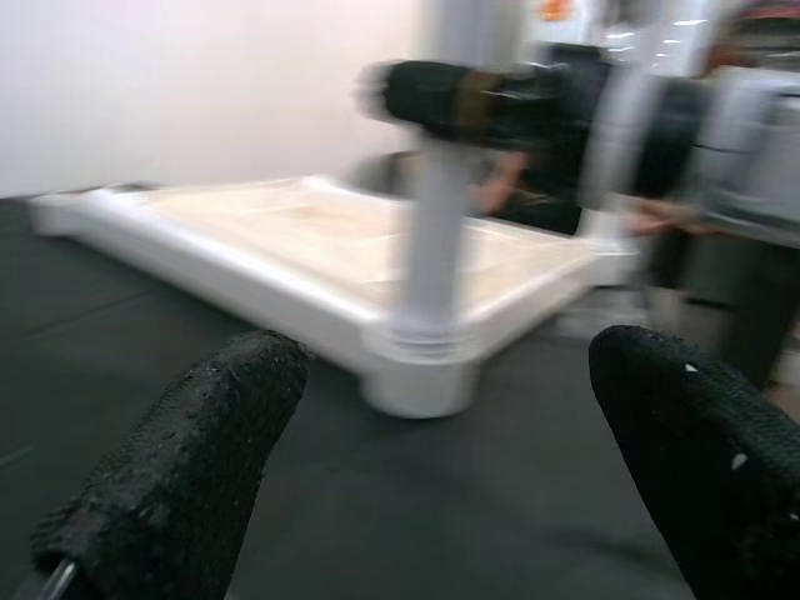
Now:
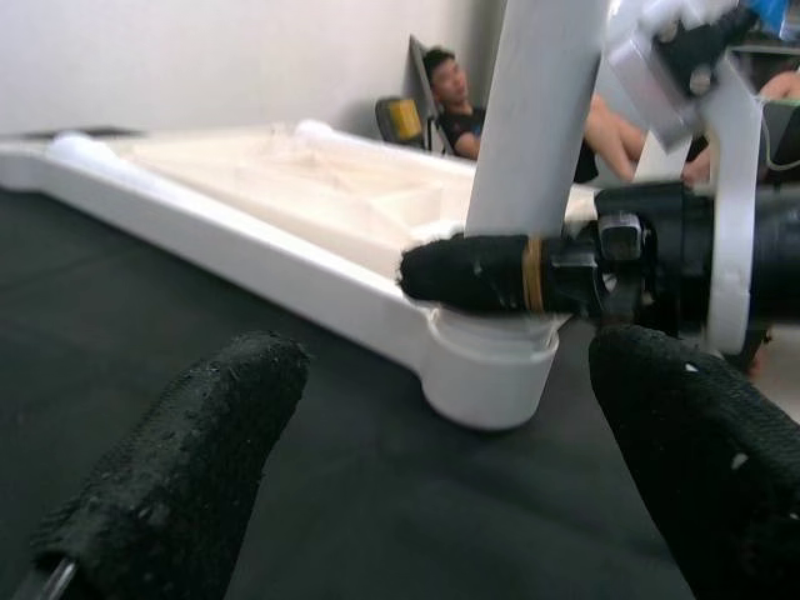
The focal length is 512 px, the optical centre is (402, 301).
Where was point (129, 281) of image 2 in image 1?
[148, 311]
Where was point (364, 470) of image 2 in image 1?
[332, 464]
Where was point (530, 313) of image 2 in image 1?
moved
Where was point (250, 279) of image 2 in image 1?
[252, 310]
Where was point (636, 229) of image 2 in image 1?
moved
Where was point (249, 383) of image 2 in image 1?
on the gripper
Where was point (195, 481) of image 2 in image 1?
on the gripper
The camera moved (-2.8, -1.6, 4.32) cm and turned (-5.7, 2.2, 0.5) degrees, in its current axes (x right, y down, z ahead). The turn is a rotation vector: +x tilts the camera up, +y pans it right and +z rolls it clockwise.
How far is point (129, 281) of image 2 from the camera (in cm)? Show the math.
Match in image 1: (148, 311)
Lens distortion: small
Without the rotation = (148, 311) rotated by (5.7, -2.2, -0.5) degrees = (122, 262)
Parallax in y = 262 - 281 = -19 px
Pixels from centre = 262 - 301 = -39 px
Depth = (focal length * move down - pixels from centre * move ahead) / parallax = (512 * (-1.6) - (-39) * 4.32) / (-19) = (-819.2 - (-168.48)) / (-19) = -650.72 / (-19) = 34.2 cm
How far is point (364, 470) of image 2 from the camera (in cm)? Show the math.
Match in image 1: (332, 464)
Lens distortion: small
Without the rotation = (332, 464) rotated by (5.7, -2.2, -0.5) degrees = (315, 411)
Parallax in y = 411 - 470 = -59 px
Pixels from centre = 411 - 301 = 110 px
Depth = (focal length * move down - pixels from centre * move ahead) / parallax = (512 * (-1.6) - 110 * 4.32) / (-59) = (-819.2 - 475.2) / (-59) = -1294.4 / (-59) = 21.9 cm
